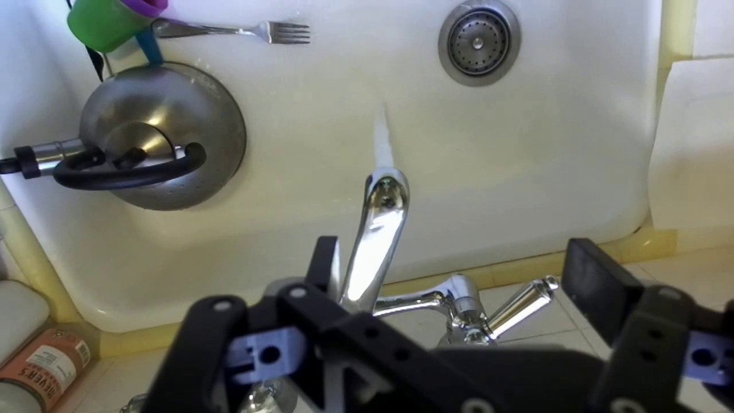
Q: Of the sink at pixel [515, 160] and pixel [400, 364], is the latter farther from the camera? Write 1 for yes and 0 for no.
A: 0
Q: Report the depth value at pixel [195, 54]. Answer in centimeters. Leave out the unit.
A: 57.1
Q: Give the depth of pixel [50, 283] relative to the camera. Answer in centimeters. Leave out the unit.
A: 51.2
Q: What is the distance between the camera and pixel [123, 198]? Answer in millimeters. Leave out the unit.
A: 523
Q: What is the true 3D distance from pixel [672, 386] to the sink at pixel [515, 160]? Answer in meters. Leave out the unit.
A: 0.588
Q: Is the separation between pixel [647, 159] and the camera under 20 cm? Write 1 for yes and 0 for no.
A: 0
